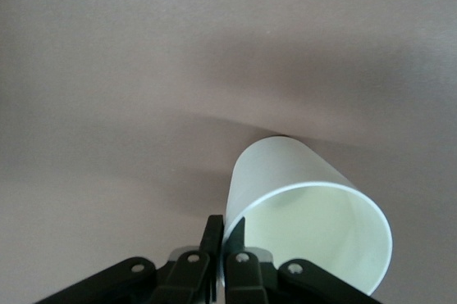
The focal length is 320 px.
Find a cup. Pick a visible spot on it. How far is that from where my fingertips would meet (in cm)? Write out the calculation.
Where the fingertips would meet: at (225, 245), depth ~ 16.4 cm
Cup: at (302, 210), depth ~ 20.7 cm
Forward = object depth - fingertip depth = 20.7 - 16.4 = 4.3 cm
Right of the fingertips ~ 4.7 cm
Down from the fingertips ~ -0.7 cm
Total distance = sqrt(forward**2 + right**2 + down**2) = sqrt(4.3**2 + 4.7**2 + (-0.7)**2) = 6.4 cm
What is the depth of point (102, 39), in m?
0.197
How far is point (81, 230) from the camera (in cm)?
24.1
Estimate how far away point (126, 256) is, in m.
0.247
